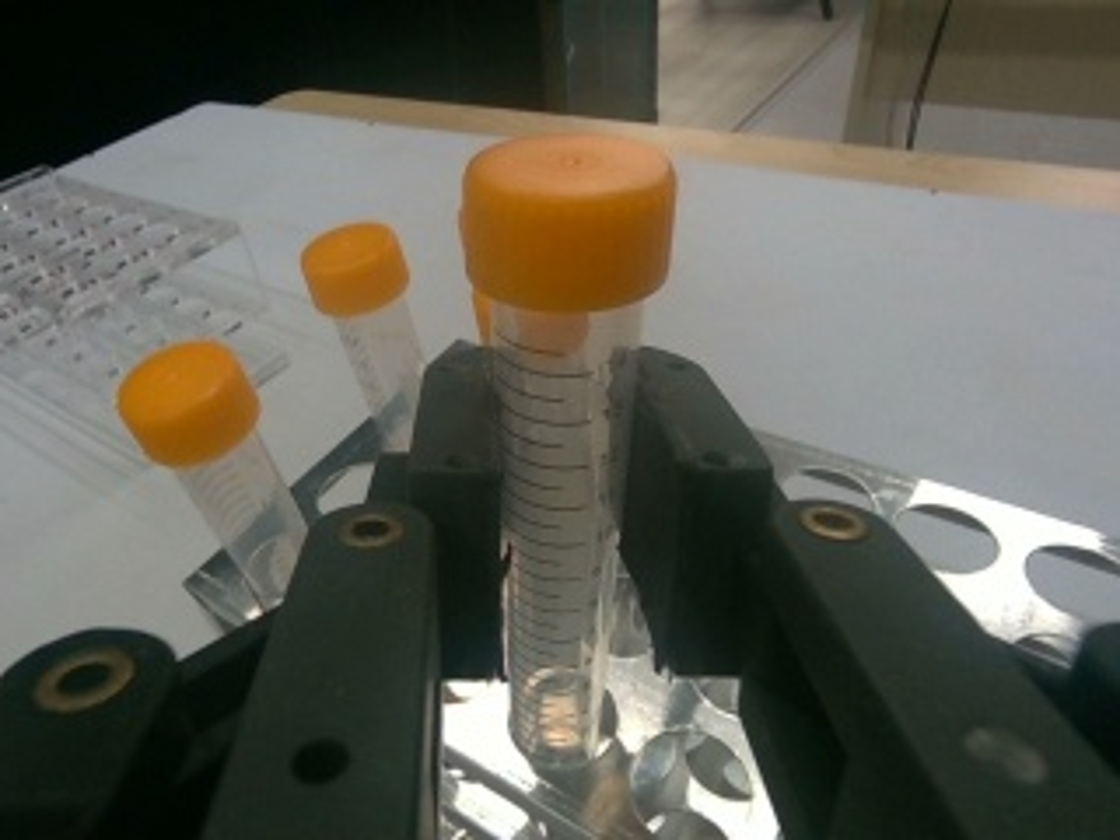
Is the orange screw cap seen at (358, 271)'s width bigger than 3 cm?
No.
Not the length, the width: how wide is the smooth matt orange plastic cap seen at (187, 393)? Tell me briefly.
I'd say 2.0 cm.
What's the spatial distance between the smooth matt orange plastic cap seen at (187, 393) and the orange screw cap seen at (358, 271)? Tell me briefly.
They're about 4.5 cm apart.
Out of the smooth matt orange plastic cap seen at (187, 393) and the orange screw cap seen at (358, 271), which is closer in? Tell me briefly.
The closer one is the smooth matt orange plastic cap.
